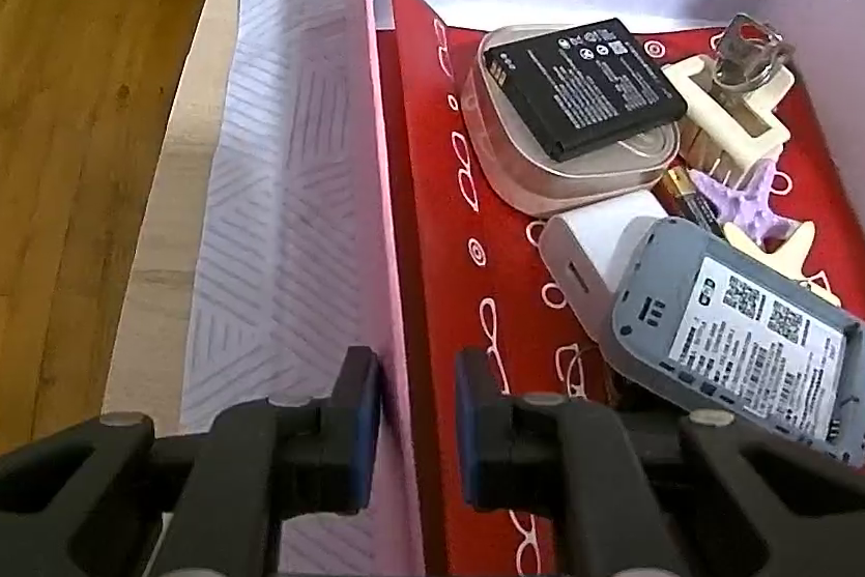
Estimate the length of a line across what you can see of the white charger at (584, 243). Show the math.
Physical span ≈ 3.2 cm
Edge pixels: (546, 222), (628, 268)
Apparent span = sqrt((628 - 546)^2 + (268 - 222)^2) = 94 px
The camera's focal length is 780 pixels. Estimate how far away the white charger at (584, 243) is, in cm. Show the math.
Distance from the camera = focal length * physical span / apparent span = 780 * 3.2 / 94 = 26.6 cm
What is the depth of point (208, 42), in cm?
34.2
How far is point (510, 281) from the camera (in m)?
0.257
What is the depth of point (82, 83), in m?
1.267
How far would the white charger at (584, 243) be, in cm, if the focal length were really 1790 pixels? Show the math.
Distance from the camera = focal length * physical span / apparent span = 1790 * 3.2 / 94 = 60.9 cm
